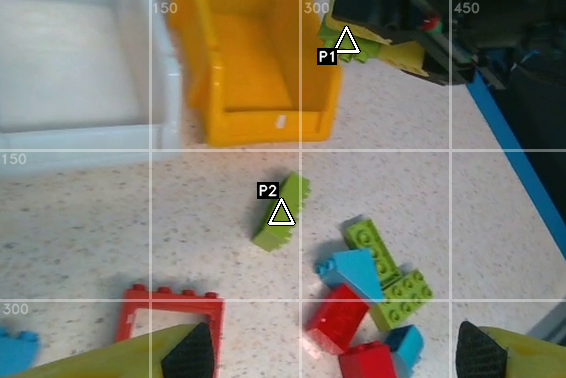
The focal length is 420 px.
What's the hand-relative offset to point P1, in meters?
0.006 m right, then 0.039 m up, then 0.221 m forward
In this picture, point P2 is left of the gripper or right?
left
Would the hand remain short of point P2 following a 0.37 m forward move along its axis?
no
